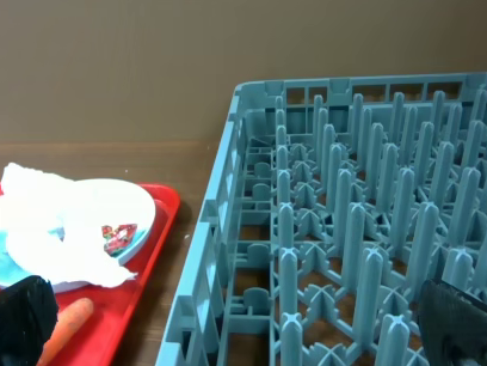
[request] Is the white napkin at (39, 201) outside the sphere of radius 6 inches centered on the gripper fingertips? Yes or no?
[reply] Yes
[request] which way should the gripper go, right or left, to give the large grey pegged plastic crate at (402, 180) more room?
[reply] Left
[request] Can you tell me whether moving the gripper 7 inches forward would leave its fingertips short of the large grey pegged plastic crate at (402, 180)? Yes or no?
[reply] Yes
